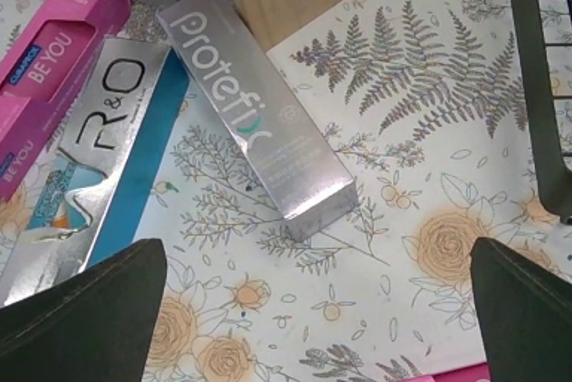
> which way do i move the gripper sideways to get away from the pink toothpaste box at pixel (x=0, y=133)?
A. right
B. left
A.
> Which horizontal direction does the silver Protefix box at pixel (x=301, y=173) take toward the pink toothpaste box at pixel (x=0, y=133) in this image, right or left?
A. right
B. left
B.
